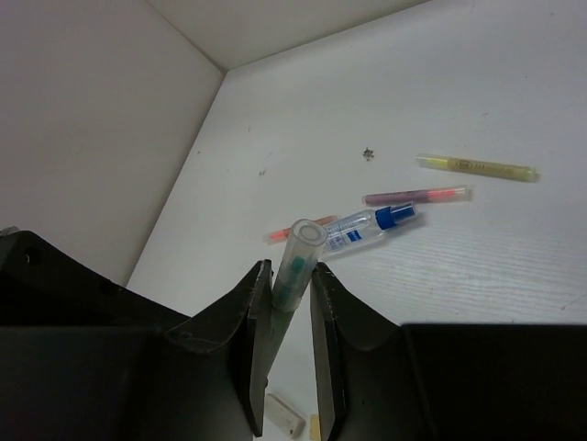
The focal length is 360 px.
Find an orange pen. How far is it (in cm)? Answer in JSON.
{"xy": [279, 235], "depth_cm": 50.3}
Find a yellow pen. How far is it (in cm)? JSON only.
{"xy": [477, 166], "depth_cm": 35.5}
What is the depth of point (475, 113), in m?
0.39
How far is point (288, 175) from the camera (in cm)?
55.3
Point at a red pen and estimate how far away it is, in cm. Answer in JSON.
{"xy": [417, 196], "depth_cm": 38.5}
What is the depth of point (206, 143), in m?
0.78
